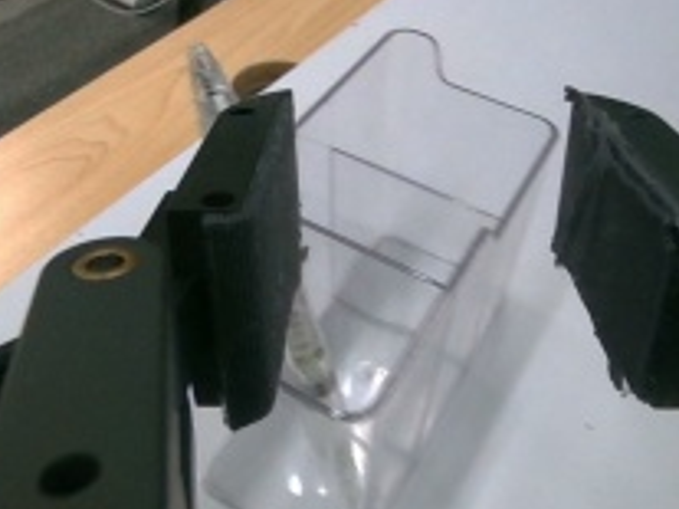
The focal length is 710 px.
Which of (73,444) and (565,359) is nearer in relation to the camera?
(73,444)

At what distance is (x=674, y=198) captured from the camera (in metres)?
0.083

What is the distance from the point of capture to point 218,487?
230mm

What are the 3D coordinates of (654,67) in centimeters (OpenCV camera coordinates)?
(17.9, -10.6, 38.9)

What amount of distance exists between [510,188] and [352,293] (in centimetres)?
7.6

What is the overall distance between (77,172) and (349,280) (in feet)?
0.730

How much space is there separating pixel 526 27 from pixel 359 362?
0.831 ft

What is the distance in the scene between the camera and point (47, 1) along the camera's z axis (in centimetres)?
164.8

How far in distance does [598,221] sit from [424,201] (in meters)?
0.110

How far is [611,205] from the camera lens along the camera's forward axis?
9.8 centimetres

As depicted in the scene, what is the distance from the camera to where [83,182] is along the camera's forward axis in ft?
1.161

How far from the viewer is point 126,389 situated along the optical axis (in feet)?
0.207

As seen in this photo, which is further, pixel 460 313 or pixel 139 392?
pixel 460 313

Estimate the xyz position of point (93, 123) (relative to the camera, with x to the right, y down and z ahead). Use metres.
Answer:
(-0.130, -0.070, 0.382)

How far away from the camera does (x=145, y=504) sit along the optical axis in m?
0.053

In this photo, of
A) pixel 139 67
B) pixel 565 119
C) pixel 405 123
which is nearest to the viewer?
pixel 405 123

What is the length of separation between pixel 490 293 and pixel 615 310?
135mm

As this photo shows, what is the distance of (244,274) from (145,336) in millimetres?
19

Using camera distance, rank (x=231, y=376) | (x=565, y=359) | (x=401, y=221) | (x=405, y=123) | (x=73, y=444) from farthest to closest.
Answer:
(x=565, y=359) → (x=405, y=123) → (x=401, y=221) → (x=231, y=376) → (x=73, y=444)

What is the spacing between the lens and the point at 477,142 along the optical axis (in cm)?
23.4

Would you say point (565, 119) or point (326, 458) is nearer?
point (326, 458)

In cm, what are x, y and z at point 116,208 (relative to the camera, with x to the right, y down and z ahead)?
(-9.7, -2.0, 31.6)

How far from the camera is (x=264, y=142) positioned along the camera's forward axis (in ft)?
0.329
